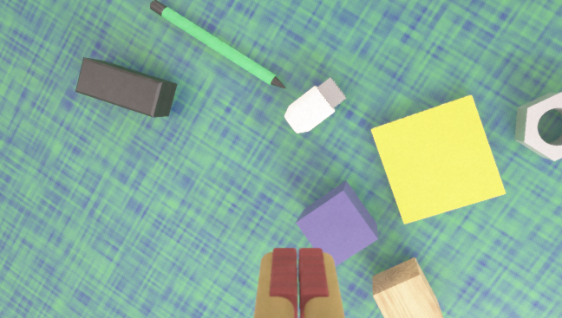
From the lens, the plug at <314, 106> is about 25.9cm away.
The point at <550, 256> sits 26.0cm from the camera.
The distance from the camera to the pen at <215, 43> is 27.6cm.
